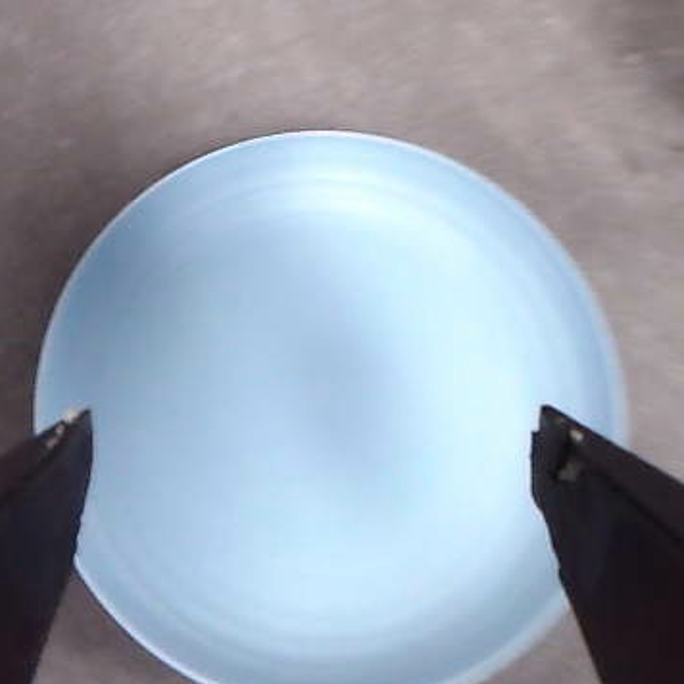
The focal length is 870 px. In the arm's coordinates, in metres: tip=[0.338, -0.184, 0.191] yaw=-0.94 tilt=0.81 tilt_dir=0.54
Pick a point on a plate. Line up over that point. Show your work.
Plate: pixel (314, 339)
Going straight down, the gripper lands at: (266, 575)
Gap right in the image ≈ 0.016 m
Gap up in the image ≈ 0.083 m
Image right, in the arm's axes = (cos(yaw), sin(yaw)) = (cos(-0.94), sin(-0.94)) = (0.590, -0.808)
Image up, in the arm's axes = (-sin(yaw), cos(yaw)) = (0.808, 0.590)
Move = gap right × image right + gap up × image up = 0.016 × (0.590, -0.808) + 0.083 × (0.808, 0.590) = (0.077, 0.036) m
Goal = tip + move = (0.338, -0.184) + (0.077, 0.036) = (0.415, -0.148) m
Length of the move = √(0.077² + 0.036²) = 0.085 m
Lined up to begin with (within 0.02 m)? 0.085 ≥ 0.02, so no
